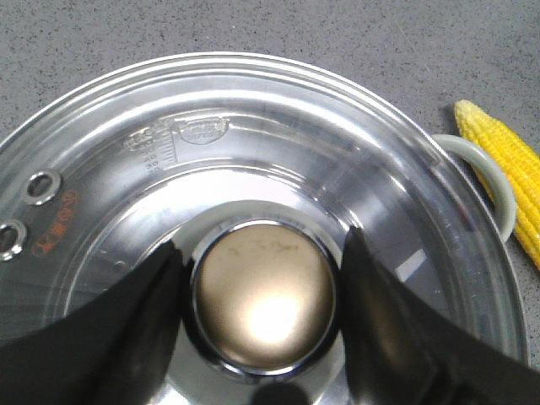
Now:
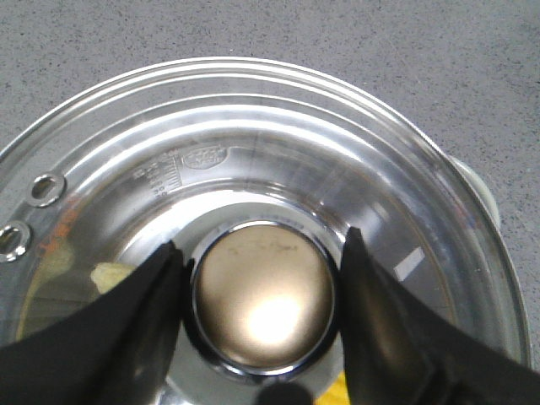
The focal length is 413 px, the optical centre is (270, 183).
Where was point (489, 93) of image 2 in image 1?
[499, 85]
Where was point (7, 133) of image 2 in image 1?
out of view
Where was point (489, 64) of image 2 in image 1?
[500, 55]
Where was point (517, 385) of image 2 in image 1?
on the gripper
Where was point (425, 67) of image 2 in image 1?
[435, 54]
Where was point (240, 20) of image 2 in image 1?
out of view
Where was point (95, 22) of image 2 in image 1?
out of view
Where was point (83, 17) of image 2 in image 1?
out of view
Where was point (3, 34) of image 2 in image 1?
out of view
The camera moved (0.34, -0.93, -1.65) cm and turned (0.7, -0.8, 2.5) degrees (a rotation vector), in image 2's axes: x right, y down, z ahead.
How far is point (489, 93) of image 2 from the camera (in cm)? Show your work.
In image 1: (499, 85)
Lens distortion: small
Corrected for the turn = (499, 85) rotated by (-0.7, 0.8, -2.5) degrees = (501, 80)
Shift in y = 80 - 93 = -13 px
Pixels from centre = 80 - 183 = -103 px
Depth = (focal length * move down - pixels from centre * move ahead) / shift = (413 * (-0.93) - (-103) * (-1.65)) / (-13) = (-384.09 - 169.95) / (-13) = -554.04 / (-13) = 42.6 cm
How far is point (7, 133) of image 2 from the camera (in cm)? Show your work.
In image 1: out of view, so can't triangulate
Depth by eye ≈ 35.2 cm
